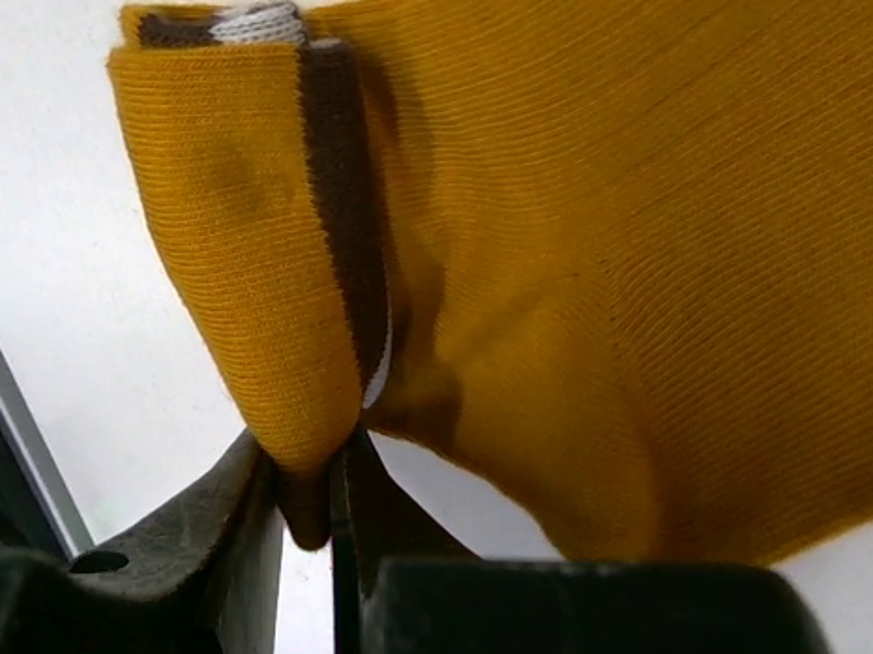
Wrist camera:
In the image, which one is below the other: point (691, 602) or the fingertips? Point (691, 602) appears below the fingertips in the image.
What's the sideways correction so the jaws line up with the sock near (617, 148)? Best guess: 0.042 meters to the right.
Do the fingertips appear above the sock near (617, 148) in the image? No.
